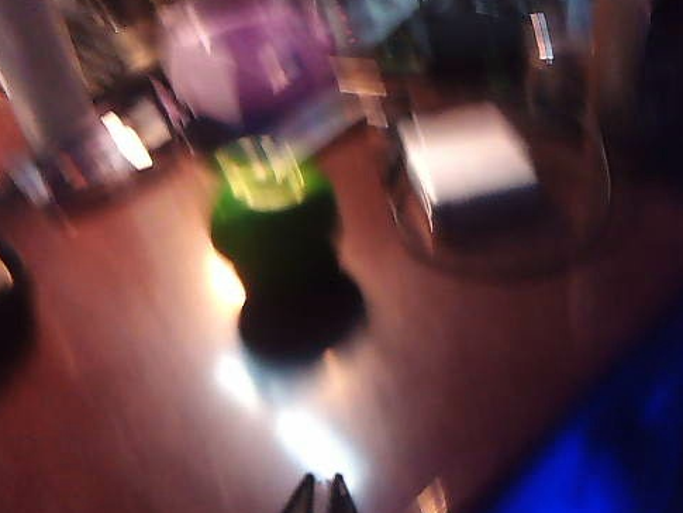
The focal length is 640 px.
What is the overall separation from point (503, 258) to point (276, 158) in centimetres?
15.8

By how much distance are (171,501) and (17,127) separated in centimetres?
55.0

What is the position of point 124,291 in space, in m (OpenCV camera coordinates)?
(-0.143, 0.023, 0.437)

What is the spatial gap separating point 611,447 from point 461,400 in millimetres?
90

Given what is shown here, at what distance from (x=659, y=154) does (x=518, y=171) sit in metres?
0.118

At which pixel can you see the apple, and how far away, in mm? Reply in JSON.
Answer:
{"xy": [278, 230], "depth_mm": 364}

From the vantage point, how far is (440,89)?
653 millimetres

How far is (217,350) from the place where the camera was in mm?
377

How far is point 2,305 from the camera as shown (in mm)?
390

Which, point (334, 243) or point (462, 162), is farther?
point (462, 162)

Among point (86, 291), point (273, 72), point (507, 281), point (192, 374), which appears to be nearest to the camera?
point (192, 374)

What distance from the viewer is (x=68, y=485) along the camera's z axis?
314mm

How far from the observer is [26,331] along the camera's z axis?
415 millimetres

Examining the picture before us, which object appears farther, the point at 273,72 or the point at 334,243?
the point at 273,72

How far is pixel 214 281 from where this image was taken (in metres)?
0.433

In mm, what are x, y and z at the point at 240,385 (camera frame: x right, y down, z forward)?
(-54, 69, 351)

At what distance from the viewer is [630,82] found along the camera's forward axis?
44.0 cm

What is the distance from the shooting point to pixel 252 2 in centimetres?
61.7
